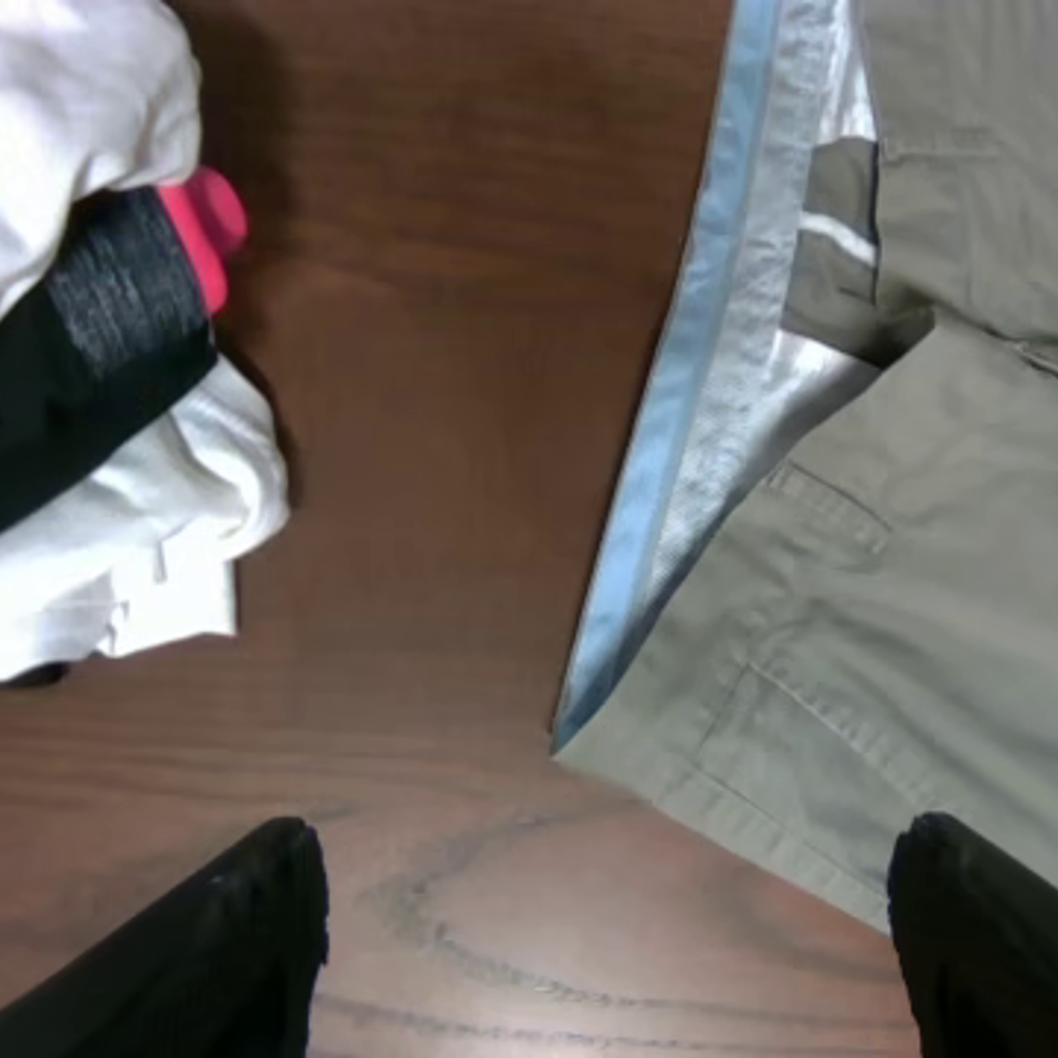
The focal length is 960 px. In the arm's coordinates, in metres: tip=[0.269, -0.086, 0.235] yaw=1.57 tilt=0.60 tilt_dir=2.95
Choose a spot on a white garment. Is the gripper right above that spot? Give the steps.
White garment: pixel (107, 577)
Where the gripper would land: (516, 713)
Gap right in the image ≈ -0.128 m
Gap up in the image ≈ 0.043 m
Image right, in the arm's axes = (cos(yaw), sin(yaw)) = (cos(1.57), sin(1.57)) = (0.001, 1.000)
Image up, in the arm's axes = (-sin(yaw), cos(yaw)) = (-1.000, 0.001)
Move = gap right · image right + gap up · image up = -0.128 · (0.001, 1.000) + 0.043 · (-1.000, 0.001) = (-0.043, -0.128) m
Target = tip + move = (0.269, -0.086) + (-0.043, -0.128) = (0.226, -0.214) m
Distance to move = √((-0.043)² + (-0.128)²) = 0.135 m
Lined up (within 0.02 m)? 0.135 ≥ 0.02, so no
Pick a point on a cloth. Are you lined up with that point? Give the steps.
Cloth: pixel (92, 357)
Where the gripper would land: (516, 713)
Gap right in the image ≈ -0.122 m
Gap up in the image ≈ 0.101 m
Image right, in the arm's axes = (cos(yaw), sin(yaw)) = (cos(1.57), sin(1.57)) = (0.001, 1.000)
Image up, in the arm's axes = (-sin(yaw), cos(yaw)) = (-1.000, 0.001)
Move = gap right · image right + gap up · image up = -0.122 · (0.001, 1.000) + 0.101 · (-1.000, 0.001) = (-0.101, -0.122) m
Target = tip + move = (0.269, -0.086) + (-0.101, -0.122) = (0.168, -0.208) m
Distance to move = √((-0.101)² + (-0.122)²) = 0.158 m
Lined up (within 0.02 m)? 0.158 ≥ 0.02, so no
